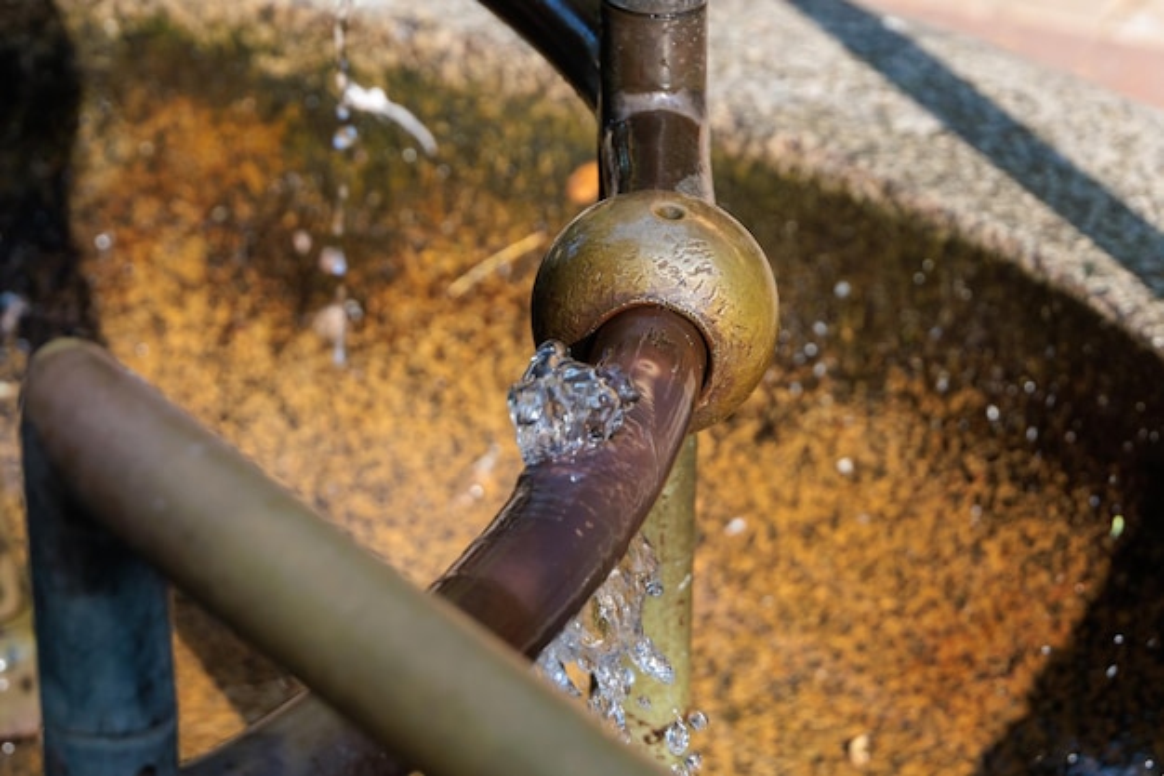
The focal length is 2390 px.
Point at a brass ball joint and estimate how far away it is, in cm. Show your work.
Location: (668, 278)
Edge pixels: (555, 240), (776, 332)
Span in pixels = √((776 - 555)² + (332 - 240)²) = 239 px
Actual span ≈ 6.8 cm
Distance from the camera = focal length × actual span / span in pixels = 2390 × 6.8 / 239 = 68.0 cm
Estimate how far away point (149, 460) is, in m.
0.473
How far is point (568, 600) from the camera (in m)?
0.552
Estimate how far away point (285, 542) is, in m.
0.469
